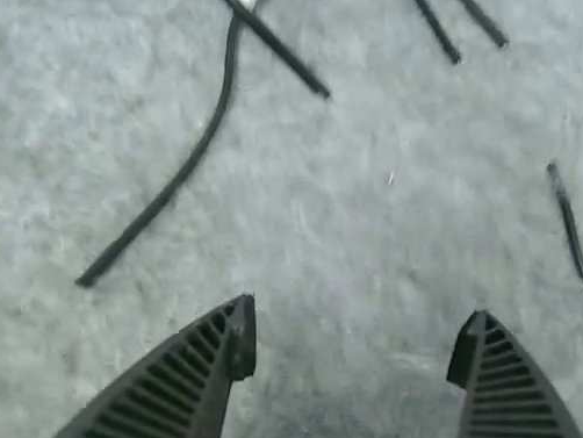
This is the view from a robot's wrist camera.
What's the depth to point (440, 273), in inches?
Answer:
7.1
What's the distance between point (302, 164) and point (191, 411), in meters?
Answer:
0.113
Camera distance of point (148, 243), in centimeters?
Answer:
17.0
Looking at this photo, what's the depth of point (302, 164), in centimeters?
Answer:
19.0
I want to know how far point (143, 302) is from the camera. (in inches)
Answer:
6.4
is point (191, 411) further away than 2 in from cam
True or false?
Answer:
true
